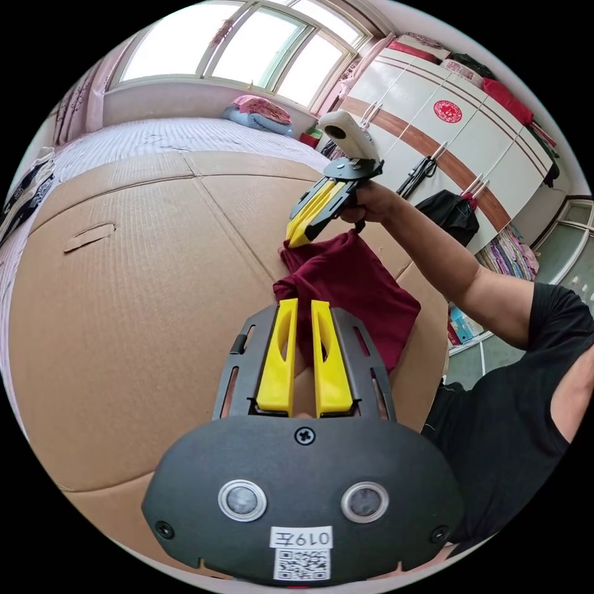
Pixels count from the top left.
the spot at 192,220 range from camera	29.6 centimeters
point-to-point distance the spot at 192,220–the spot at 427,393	67.0 centimeters
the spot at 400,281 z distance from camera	52.4 centimeters
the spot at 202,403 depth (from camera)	15.8 centimeters
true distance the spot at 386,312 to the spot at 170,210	52.2 centimeters
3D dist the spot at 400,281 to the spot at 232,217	53.1 centimeters
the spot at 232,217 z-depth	34.9 centimeters
